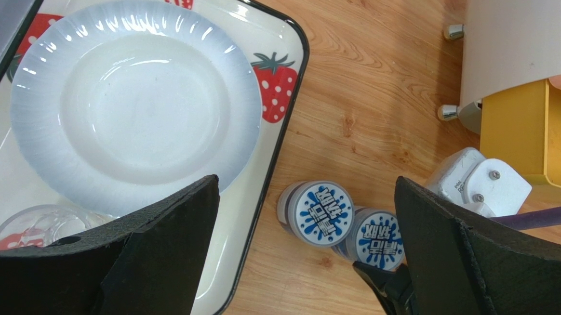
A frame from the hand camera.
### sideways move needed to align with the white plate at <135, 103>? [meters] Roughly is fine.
Left by 0.17 meters

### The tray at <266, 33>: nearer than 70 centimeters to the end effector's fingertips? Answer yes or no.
Yes

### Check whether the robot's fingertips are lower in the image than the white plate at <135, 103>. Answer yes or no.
Yes

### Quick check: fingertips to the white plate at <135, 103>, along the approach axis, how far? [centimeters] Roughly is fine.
15 centimeters

